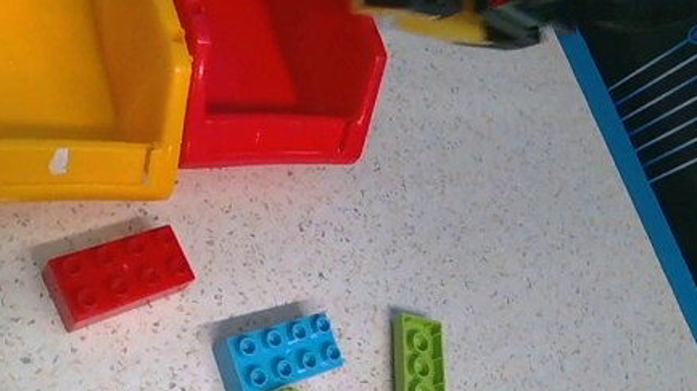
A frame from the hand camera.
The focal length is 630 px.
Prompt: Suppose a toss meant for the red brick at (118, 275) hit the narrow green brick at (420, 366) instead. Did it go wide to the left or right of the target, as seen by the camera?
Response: right

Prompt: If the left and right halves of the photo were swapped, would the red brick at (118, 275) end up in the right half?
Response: yes

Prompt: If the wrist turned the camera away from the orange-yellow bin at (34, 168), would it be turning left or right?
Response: right

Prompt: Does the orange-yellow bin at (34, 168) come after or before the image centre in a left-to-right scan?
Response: before

